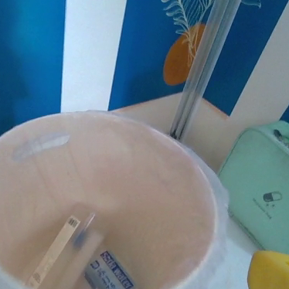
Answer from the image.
**Question:** Straight-line distance, the blue label at x=109, y=275 to pixel x=93, y=112?
**Answer:** 27 centimeters.

**Question:** What's the depth to the blue label at x=109, y=275?
**Answer:** 48 centimeters.

**Question:** Determine the distance from pixel x=86, y=106 to pixel x=201, y=162.
**Answer:** 36 centimeters.

**Question:** How far is pixel x=12, y=140 from where the picture was taken?
**Answer:** 35 centimeters.

**Question:** What's the length of the vector from pixel x=12, y=140 to pixel x=72, y=225?
**Answer:** 19 centimeters.

**Question:** Looking at this photo, would you say pixel x=93, y=112 is nearer to the camera than pixel x=12, y=67? (yes/no)
**Answer:** Yes.

